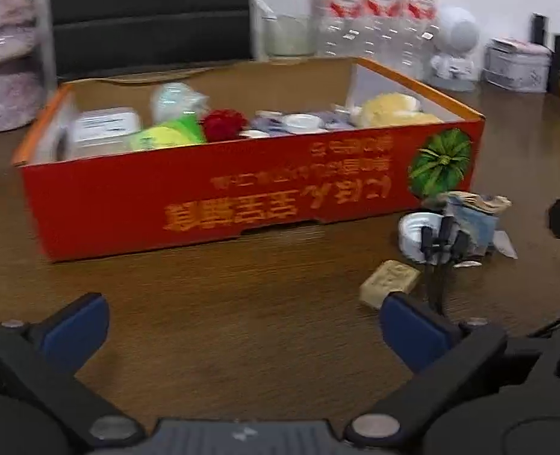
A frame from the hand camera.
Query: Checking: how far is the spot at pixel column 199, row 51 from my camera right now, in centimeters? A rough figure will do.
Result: I'd estimate 50 centimeters.
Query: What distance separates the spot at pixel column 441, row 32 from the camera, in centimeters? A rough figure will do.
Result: Somewhere near 61 centimeters.
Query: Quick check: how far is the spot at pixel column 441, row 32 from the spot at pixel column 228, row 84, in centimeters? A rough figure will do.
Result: That's roughly 37 centimeters.
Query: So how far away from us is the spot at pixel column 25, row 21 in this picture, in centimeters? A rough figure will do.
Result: 44 centimeters or so.
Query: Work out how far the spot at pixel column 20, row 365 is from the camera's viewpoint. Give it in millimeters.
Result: Looks like 73 millimeters.
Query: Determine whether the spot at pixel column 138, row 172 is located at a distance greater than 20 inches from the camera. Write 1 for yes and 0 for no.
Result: 0
